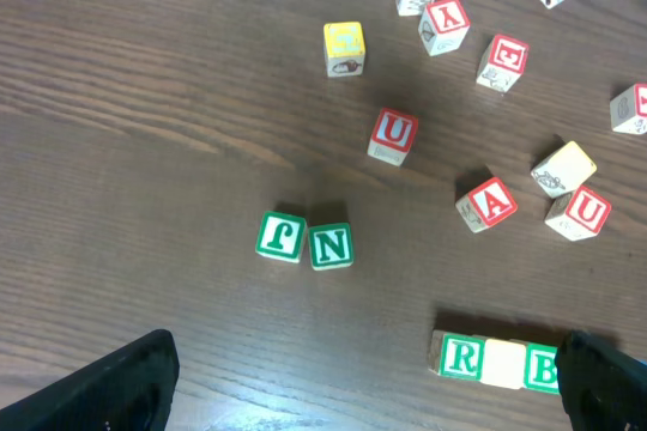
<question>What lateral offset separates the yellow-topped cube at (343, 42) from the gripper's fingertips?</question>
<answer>left 1.5 cm</answer>
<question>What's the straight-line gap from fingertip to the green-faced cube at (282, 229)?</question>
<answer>18.8 cm</answer>
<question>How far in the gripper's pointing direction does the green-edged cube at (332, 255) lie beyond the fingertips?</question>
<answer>16.2 cm</answer>
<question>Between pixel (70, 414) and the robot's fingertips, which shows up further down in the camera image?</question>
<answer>pixel (70, 414)</answer>
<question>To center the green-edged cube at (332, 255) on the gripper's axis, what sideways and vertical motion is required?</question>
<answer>left 2.1 cm / down 7.3 cm</answer>
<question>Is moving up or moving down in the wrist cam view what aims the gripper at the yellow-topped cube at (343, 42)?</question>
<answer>up</answer>
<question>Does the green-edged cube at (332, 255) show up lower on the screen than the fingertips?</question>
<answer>no</answer>
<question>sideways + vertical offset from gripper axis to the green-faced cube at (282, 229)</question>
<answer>left 5.6 cm / down 5.6 cm</answer>
